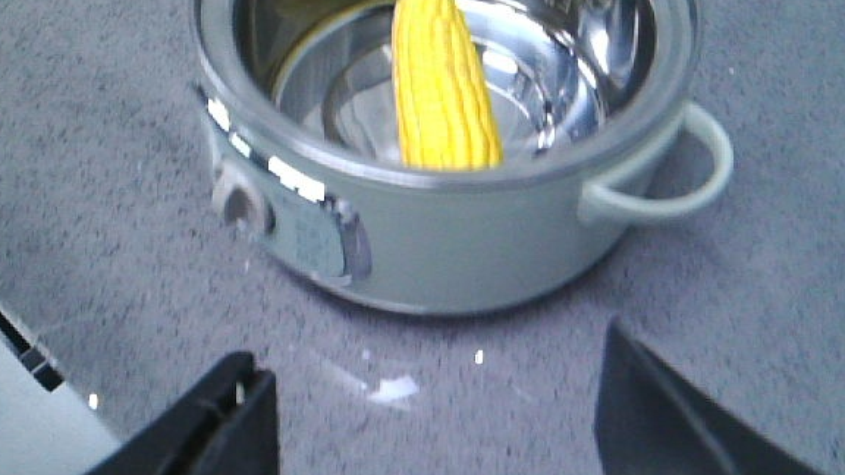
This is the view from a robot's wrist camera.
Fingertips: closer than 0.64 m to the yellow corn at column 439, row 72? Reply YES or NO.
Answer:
YES
